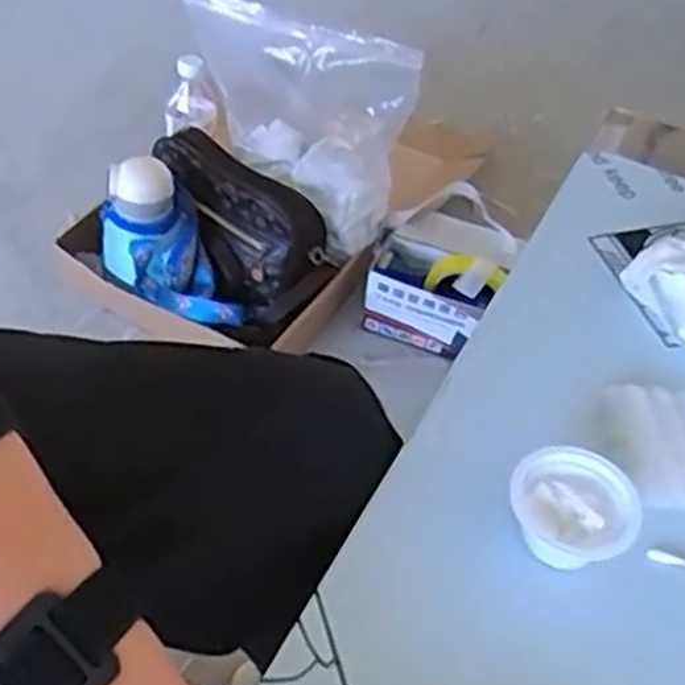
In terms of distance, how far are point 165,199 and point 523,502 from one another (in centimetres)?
68.1

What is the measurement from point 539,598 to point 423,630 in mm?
53

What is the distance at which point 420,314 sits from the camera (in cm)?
104.4

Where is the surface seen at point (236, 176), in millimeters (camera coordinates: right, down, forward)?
(-127, -200, 1019)

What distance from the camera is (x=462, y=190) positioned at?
1144 millimetres

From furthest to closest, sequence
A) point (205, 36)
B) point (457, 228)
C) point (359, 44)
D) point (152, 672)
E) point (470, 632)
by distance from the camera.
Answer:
point (457, 228), point (205, 36), point (359, 44), point (470, 632), point (152, 672)

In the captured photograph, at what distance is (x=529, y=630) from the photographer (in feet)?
1.221

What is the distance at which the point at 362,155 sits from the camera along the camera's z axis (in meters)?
1.032

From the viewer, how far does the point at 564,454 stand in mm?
398

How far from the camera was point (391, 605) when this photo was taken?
374 millimetres

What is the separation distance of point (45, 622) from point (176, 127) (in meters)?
0.929

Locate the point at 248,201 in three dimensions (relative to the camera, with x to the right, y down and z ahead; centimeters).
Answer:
(-11.0, -16.7, 100.1)

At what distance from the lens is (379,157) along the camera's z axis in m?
1.041

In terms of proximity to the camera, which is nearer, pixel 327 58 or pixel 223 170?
pixel 327 58

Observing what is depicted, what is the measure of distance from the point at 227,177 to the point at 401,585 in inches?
28.53

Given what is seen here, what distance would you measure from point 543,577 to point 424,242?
723 millimetres

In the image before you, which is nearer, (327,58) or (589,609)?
(589,609)

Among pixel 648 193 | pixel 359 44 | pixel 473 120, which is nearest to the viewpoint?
pixel 648 193

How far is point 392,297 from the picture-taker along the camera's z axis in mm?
1041

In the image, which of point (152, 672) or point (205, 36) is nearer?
point (152, 672)

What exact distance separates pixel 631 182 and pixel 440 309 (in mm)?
451

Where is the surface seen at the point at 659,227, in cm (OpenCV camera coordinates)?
(19.7, -7.3, 54.4)

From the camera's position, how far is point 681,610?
1.252 feet
